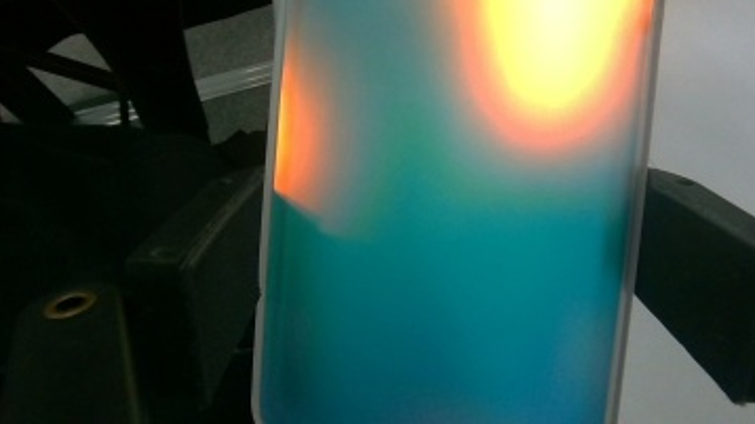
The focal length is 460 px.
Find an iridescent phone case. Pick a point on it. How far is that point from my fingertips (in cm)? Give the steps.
Where the fingertips would meet: pixel (438, 197), depth ≈ 11.2 cm
Iridescent phone case: pixel (469, 26), depth ≈ 7.8 cm
Forward = object depth − fingertip depth = 7.8 − 11.2 = -3.4 cm
Right of the fingertips ≈ 0.3 cm
Down from the fingertips ≈ -3.1 cm
Distance = √(forward² + right² + down²) = √((-3.4)² + 0.3² + (-3.1)²) = 4.6 cm
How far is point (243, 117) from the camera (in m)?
1.90
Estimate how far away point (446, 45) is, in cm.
7.8
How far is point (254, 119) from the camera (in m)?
1.88
